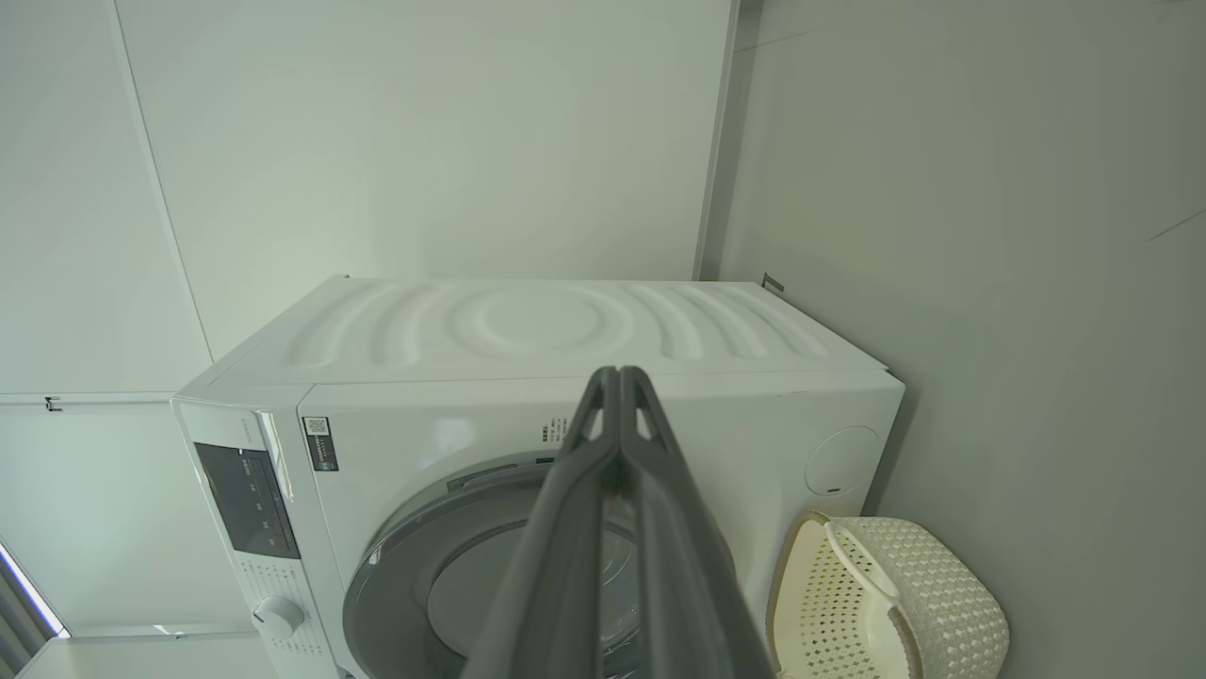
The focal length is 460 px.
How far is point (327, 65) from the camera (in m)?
0.821
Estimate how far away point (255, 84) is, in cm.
81.3
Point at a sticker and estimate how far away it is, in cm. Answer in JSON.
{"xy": [320, 441], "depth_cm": 45.7}
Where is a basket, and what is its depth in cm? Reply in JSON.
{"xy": [852, 630], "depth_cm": 56.4}
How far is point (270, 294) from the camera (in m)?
0.948
